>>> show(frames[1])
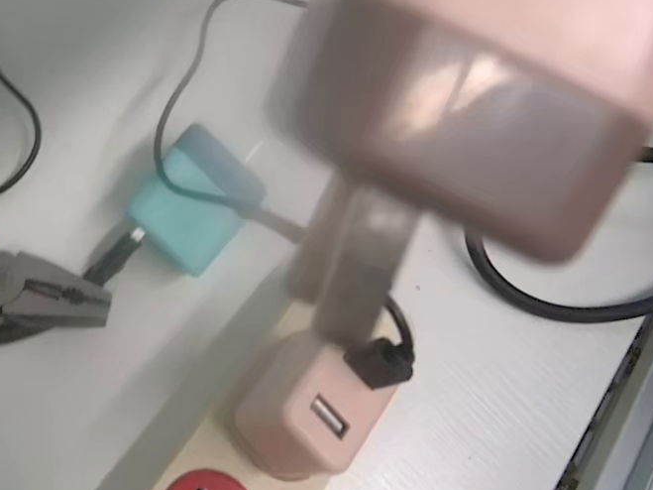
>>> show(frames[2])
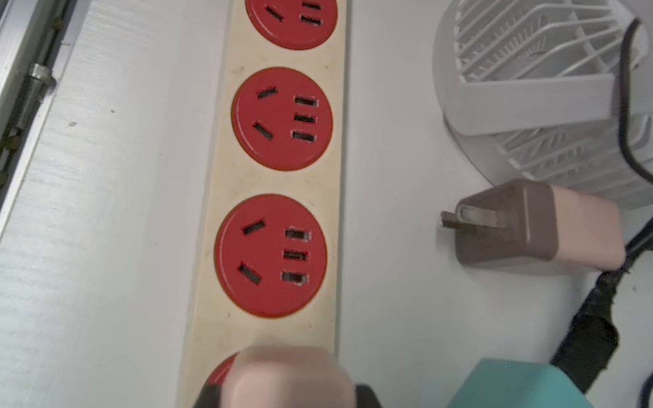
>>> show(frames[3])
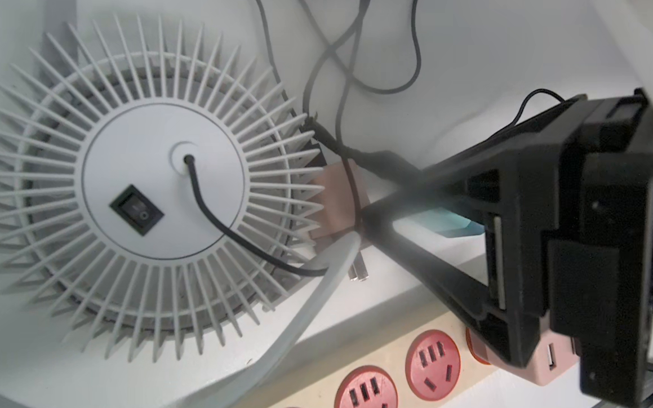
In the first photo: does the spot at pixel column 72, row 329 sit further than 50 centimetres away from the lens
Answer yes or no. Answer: No.
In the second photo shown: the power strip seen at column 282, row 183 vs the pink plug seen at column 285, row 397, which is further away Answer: The power strip.
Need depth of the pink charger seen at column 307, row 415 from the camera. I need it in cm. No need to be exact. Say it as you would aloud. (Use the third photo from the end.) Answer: Twenty centimetres.
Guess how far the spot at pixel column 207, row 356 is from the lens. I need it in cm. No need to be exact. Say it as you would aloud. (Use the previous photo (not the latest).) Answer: Thirteen centimetres.
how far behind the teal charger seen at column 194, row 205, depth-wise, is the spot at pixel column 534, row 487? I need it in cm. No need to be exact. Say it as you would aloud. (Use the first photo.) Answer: Six centimetres.
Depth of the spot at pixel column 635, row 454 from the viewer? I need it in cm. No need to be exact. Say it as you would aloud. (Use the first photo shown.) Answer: Thirty-four centimetres.
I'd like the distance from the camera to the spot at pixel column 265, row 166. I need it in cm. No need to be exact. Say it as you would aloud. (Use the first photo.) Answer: Thirty-two centimetres.
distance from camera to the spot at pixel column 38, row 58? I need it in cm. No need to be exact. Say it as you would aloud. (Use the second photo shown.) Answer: Sixteen centimetres.
